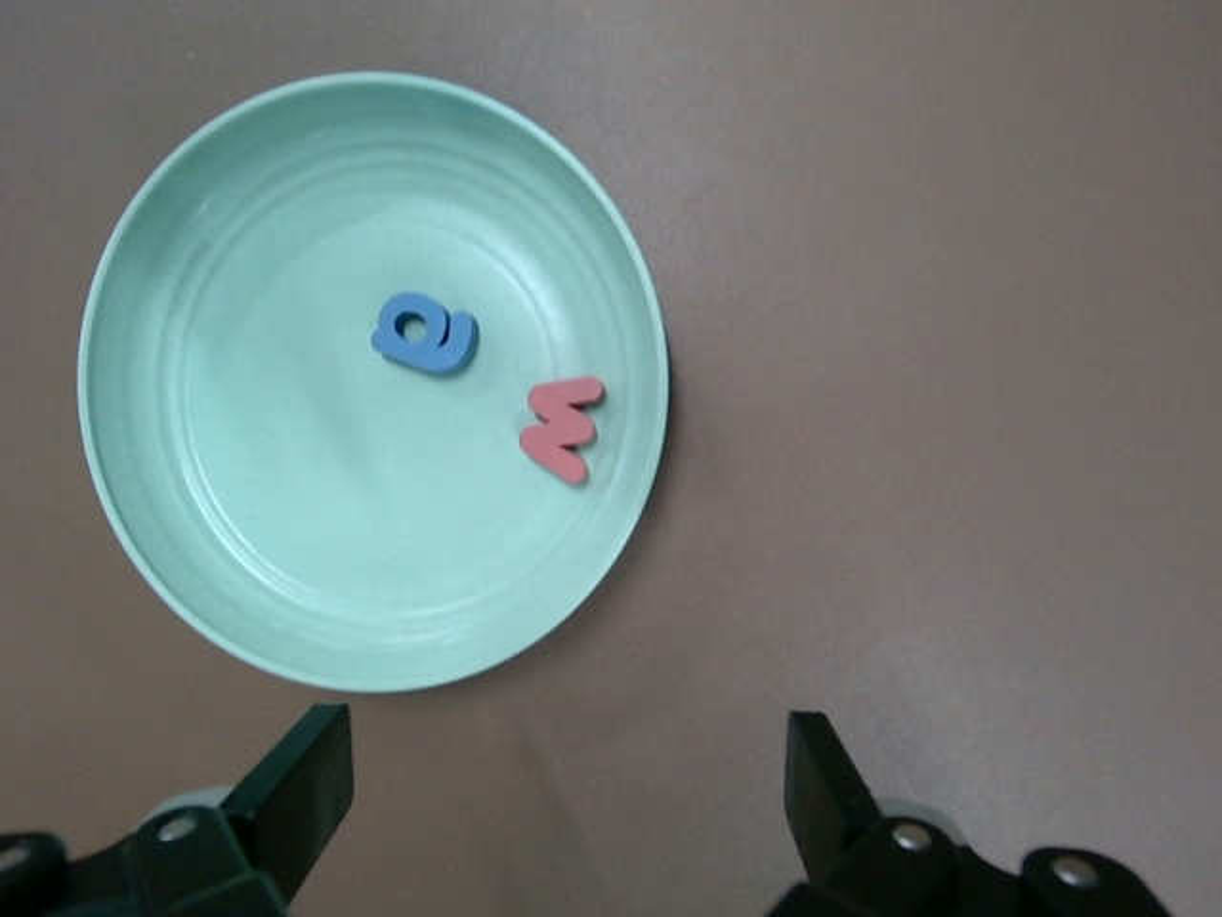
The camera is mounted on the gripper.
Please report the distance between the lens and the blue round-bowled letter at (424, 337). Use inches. about 9.9 inches
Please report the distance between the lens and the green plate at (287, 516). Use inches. about 10.4 inches
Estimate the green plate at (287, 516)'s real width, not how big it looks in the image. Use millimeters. about 197 millimeters
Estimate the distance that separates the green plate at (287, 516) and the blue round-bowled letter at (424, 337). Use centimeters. about 8.2 centimeters
